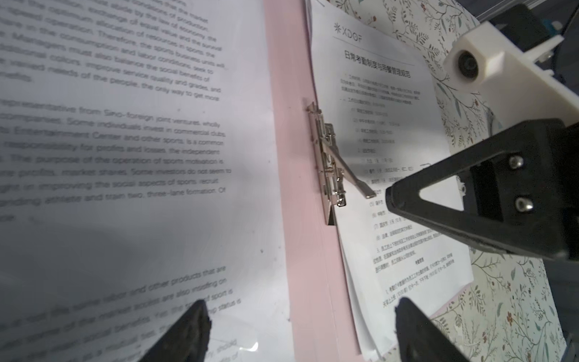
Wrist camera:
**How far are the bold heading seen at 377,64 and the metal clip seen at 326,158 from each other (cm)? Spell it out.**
fifteen centimetres

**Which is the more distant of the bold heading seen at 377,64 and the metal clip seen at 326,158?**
the bold heading

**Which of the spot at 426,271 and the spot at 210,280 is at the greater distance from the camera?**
the spot at 426,271

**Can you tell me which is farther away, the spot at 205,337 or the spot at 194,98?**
the spot at 194,98

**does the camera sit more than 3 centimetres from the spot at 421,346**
yes

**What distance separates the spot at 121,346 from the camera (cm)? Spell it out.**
twelve centimetres

